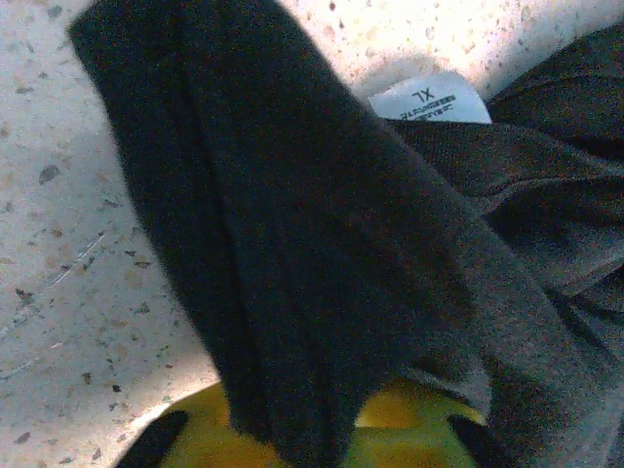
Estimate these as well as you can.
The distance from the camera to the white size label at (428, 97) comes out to 11 centimetres.
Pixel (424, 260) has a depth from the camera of 8 centimetres.
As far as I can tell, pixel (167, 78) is 9 centimetres from the camera.
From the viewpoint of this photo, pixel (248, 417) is 7 centimetres away.
